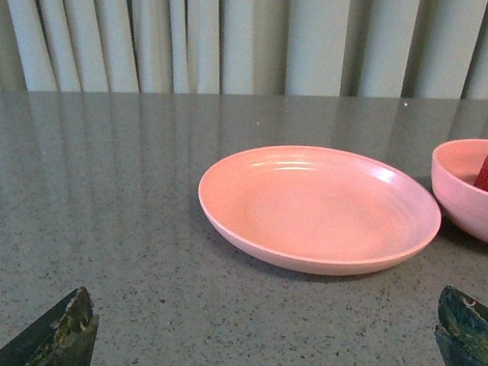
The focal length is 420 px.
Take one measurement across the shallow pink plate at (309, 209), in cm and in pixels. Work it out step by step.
True span ≈ 18.2 cm
Opposite edges: (199, 195), (439, 225)
Span in the image = sqrt((439 - 199)^2 + (225 - 195)^2) = 242 px
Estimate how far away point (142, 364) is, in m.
0.225
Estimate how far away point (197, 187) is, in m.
0.409
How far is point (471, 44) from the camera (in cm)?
67.7
